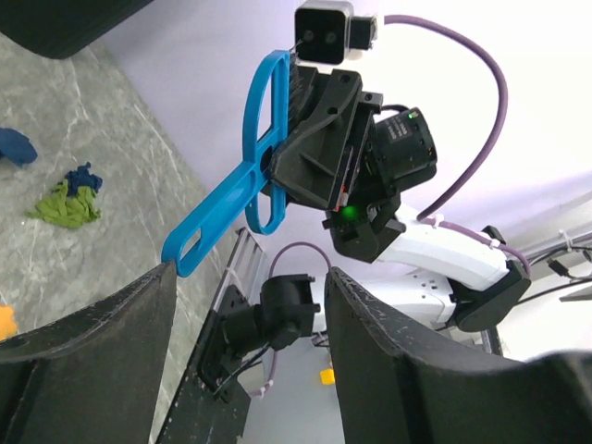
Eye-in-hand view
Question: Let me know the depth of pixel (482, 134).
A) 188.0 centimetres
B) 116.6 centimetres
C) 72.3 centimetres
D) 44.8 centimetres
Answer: C

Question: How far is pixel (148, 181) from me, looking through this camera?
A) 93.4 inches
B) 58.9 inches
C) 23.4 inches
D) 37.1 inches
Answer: C

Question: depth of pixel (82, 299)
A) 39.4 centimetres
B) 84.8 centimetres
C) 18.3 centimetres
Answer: A

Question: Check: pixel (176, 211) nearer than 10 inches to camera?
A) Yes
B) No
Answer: B

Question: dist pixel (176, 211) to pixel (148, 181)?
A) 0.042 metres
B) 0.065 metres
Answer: B

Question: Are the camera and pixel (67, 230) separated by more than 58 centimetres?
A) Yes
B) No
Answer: B

